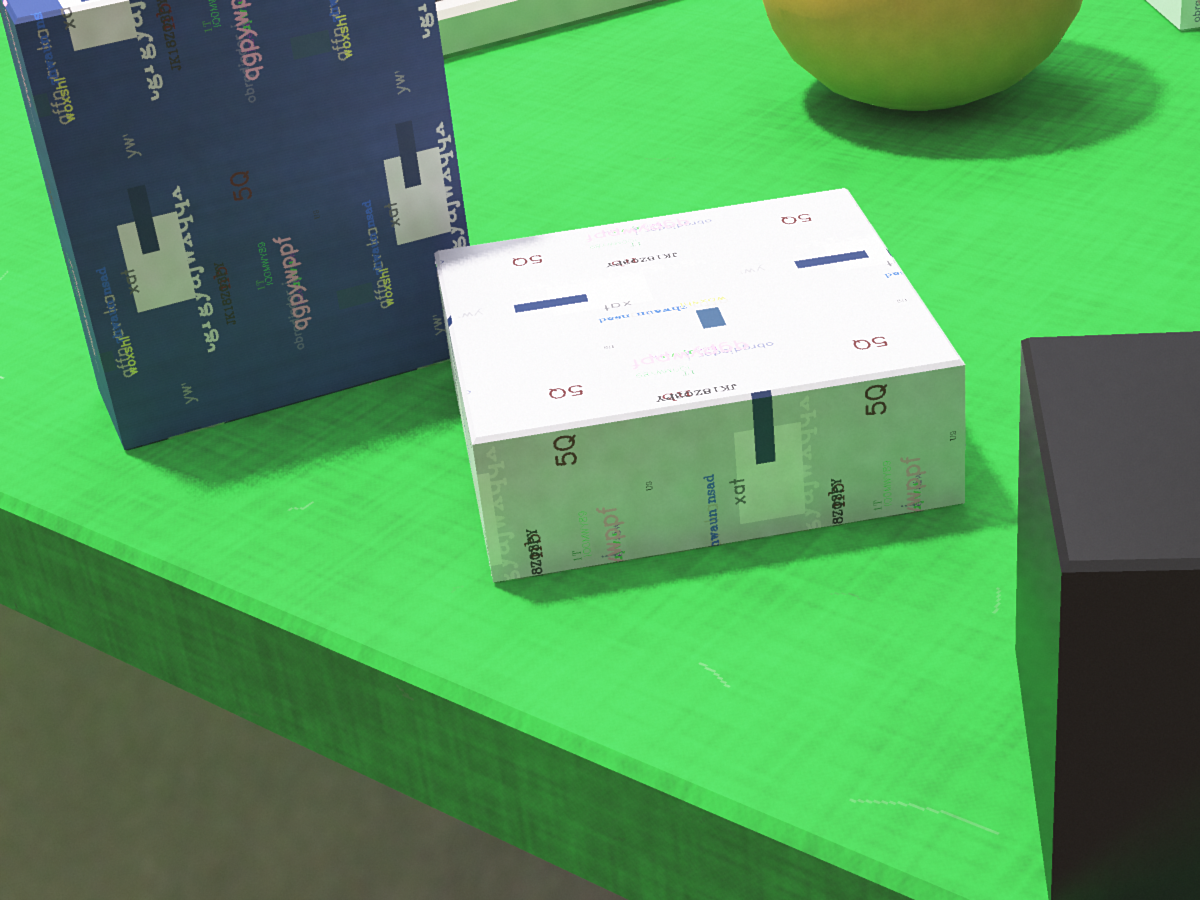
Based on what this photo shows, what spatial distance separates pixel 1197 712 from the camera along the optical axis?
0.771 feet

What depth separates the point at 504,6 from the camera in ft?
1.809

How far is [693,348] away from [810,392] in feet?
0.080

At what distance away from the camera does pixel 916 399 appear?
1.066 feet

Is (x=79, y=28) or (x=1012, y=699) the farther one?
(x=79, y=28)

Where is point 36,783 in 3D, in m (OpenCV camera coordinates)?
(-0.253, 0.150, 0.886)

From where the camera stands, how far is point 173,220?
0.363m

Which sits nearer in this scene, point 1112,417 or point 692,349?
point 1112,417

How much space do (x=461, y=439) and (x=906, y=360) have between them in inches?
3.60

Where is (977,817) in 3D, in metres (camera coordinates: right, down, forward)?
(0.052, 0.051, 0.272)

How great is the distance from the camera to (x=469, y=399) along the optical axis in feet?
1.073

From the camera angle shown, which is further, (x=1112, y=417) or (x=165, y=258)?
(x=165, y=258)

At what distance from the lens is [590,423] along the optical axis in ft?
1.043

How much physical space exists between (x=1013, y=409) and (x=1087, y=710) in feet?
0.439

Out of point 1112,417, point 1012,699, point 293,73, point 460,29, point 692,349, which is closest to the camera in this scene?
point 1112,417

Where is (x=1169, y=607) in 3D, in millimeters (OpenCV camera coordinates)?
(66, 18, 227)

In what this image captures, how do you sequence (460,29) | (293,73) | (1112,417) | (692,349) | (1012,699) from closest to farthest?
(1112,417) → (1012,699) → (692,349) → (293,73) → (460,29)

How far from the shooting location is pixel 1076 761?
0.241m

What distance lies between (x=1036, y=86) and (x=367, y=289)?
19.9 centimetres

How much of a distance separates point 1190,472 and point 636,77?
310mm

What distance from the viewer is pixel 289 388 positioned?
38.8cm

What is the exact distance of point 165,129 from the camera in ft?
1.163

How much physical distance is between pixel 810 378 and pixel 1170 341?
2.75 inches
